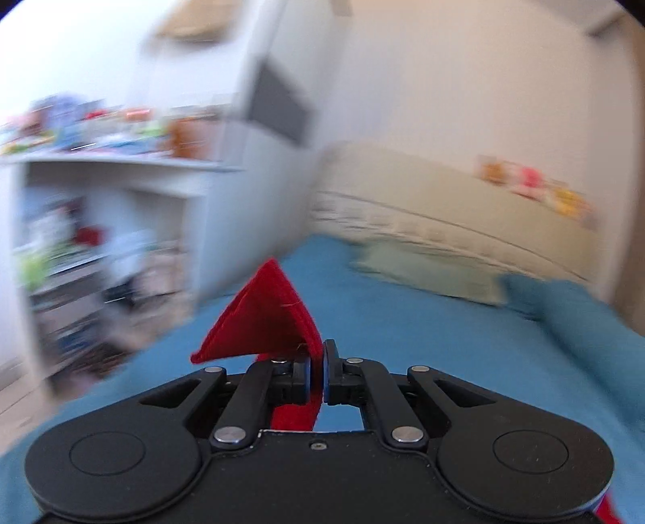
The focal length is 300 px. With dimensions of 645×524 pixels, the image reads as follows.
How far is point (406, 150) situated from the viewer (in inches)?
61.36

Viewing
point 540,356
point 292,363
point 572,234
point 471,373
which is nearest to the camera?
point 292,363

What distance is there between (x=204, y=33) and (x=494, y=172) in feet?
5.179

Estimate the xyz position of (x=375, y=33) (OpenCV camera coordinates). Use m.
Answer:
(0.355, -1.541, 1.388)

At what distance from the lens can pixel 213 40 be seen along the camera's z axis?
2.556 ft

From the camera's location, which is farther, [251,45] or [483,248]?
[483,248]

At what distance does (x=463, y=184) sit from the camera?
143.1 centimetres

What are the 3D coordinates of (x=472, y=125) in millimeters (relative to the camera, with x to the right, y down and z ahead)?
(903, -902, 1424)

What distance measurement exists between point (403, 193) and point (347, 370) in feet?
5.110

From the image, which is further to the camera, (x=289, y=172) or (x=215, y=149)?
(x=289, y=172)

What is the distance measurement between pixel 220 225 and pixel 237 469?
93.4cm

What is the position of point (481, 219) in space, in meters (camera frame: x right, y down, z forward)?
(0.879, -0.317, 1.425)

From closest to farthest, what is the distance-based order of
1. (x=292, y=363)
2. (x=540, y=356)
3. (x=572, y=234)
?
(x=292, y=363)
(x=540, y=356)
(x=572, y=234)

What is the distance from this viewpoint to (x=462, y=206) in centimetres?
144.3

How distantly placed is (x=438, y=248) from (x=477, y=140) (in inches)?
28.16

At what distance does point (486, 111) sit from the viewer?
4.517 feet

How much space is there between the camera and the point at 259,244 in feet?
4.295

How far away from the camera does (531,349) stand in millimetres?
780

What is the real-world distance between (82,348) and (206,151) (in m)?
0.743

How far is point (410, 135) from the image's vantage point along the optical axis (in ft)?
5.031

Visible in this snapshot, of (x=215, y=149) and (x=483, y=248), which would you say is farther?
(x=483, y=248)

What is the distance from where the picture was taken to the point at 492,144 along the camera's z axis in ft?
4.657

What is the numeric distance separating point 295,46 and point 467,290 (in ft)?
4.195
